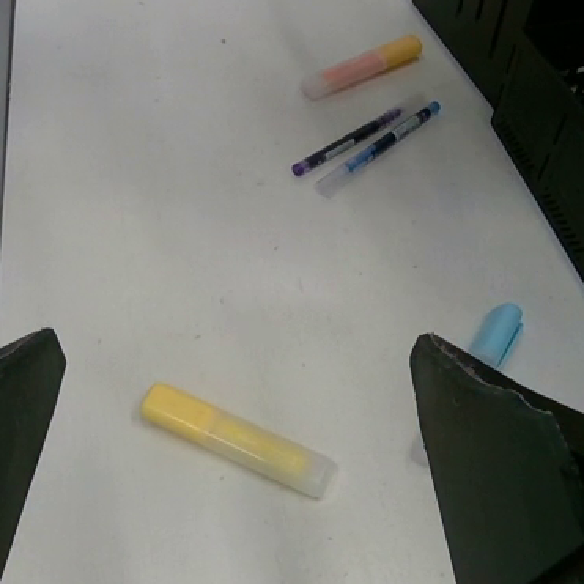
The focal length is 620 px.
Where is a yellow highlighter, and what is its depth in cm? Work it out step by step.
Pixel: (238, 438)
Edges: (143, 397), (329, 483)
Span in pixels = √((329 - 143)² + (483 - 397)²) = 205 px
Real span ≈ 11.8 cm
Distance from the camera = focal length · real span / span in pixels = 620 · 11.8 / 205 = 35.7 cm
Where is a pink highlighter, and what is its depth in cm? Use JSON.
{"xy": [359, 68], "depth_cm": 54.6}
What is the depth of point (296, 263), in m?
0.439
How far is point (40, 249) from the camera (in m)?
0.459
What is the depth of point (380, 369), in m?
0.387
